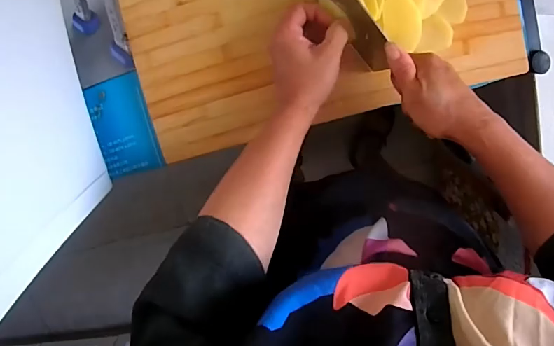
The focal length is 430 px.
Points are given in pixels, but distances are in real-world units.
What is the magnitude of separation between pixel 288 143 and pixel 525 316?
247 mm

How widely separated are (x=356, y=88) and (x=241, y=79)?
0.414ft

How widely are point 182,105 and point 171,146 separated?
50mm

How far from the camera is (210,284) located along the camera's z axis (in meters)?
0.32

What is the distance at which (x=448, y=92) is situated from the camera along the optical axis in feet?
1.17

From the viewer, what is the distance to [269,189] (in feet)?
1.23

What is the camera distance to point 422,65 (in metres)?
0.37

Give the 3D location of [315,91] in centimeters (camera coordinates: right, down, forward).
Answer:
(3.5, -7.6, 39.7)

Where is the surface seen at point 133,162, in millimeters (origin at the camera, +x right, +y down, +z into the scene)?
(-181, -12, 519)

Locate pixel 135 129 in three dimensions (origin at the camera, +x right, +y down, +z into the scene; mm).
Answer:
(-176, -52, 513)

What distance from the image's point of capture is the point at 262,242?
1.213ft

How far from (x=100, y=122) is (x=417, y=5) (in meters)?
0.40

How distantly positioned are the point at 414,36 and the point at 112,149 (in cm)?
37.9

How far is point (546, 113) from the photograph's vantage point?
20.62 inches

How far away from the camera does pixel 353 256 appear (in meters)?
0.40

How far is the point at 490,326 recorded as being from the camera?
0.23 metres

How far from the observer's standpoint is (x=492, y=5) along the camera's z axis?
16.95 inches
